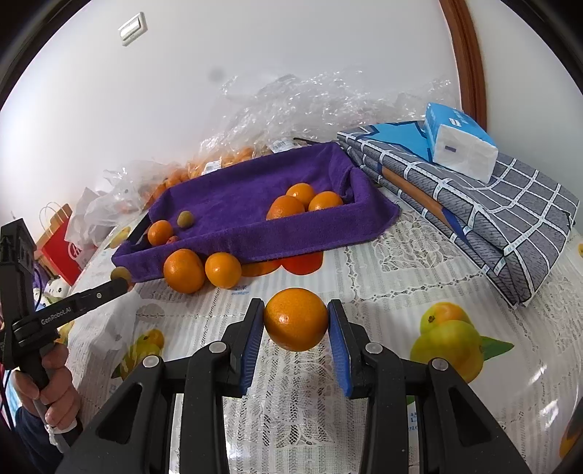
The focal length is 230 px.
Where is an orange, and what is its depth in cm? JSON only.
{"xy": [296, 319], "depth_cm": 10.4}
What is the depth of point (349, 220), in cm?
18.8
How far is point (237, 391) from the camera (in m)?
0.065
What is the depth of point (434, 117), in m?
0.225
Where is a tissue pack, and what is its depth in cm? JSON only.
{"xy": [461, 140], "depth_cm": 19.0}
